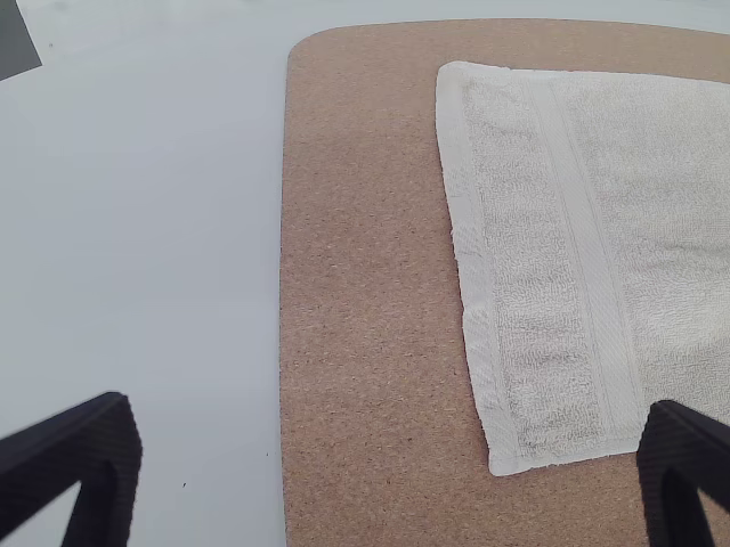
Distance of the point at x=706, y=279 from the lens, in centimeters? 32 centimeters.
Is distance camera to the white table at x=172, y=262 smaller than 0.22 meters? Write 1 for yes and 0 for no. 0
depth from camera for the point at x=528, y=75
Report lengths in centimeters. 41 centimeters.
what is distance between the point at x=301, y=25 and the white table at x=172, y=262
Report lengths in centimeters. 23 centimeters.
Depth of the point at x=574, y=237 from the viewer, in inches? 13 inches.
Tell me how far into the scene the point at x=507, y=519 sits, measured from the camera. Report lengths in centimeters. 26 centimeters.
